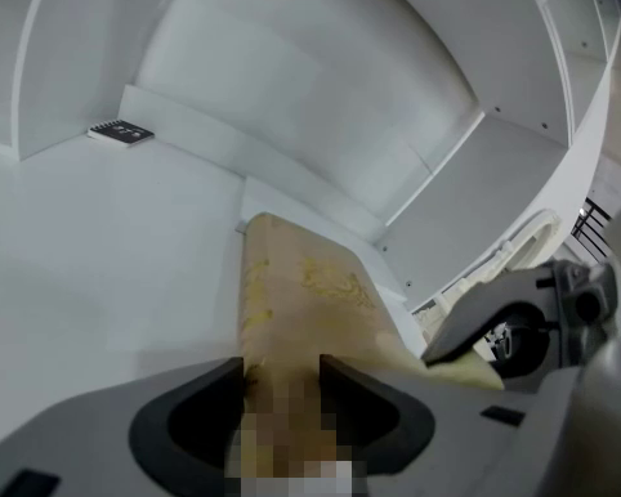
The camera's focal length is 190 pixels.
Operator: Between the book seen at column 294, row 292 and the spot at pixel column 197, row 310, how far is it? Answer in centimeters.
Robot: I'd say 7.6 centimeters.
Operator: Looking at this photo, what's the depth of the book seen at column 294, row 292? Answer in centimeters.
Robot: It's about 14.7 centimeters away.
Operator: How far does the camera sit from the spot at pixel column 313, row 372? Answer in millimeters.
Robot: 112 millimeters.
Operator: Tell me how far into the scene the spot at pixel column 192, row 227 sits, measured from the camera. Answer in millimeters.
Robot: About 185 millimeters.
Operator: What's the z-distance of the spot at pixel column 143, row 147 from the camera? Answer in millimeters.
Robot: About 229 millimeters from the camera.
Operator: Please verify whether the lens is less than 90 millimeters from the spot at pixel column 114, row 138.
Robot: no
